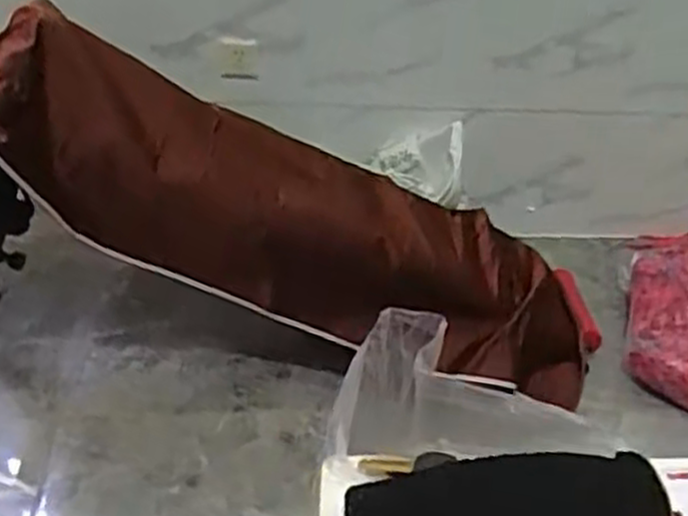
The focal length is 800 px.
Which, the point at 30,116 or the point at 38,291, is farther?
the point at 38,291

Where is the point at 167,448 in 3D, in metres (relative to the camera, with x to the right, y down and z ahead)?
(-0.334, 0.361, 1.535)

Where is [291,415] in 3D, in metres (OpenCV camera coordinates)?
(-0.106, 0.318, 1.627)

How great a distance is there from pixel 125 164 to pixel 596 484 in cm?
111.3

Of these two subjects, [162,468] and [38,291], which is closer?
[162,468]

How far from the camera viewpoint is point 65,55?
1.400m

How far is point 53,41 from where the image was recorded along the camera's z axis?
1382 mm

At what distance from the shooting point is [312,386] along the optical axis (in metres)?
1.663

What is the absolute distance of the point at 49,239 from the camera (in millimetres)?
1938

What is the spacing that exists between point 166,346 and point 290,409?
305 mm

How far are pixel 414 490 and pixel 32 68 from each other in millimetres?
1171

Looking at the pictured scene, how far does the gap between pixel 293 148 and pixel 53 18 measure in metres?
0.523

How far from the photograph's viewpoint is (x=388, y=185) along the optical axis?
1825mm

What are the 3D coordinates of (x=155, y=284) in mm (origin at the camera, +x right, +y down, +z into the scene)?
(-440, 63, 1892)

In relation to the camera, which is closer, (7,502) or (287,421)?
(7,502)

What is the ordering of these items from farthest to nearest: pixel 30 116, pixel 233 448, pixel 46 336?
pixel 46 336 > pixel 233 448 > pixel 30 116

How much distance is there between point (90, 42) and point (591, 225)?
1.289 m

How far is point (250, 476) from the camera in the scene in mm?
1514

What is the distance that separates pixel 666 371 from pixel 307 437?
719 mm

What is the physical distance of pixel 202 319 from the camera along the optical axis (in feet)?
6.056

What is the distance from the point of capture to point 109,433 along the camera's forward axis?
1559mm

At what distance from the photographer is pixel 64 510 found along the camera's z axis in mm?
1438

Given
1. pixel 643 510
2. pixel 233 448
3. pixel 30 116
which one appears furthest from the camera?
pixel 233 448
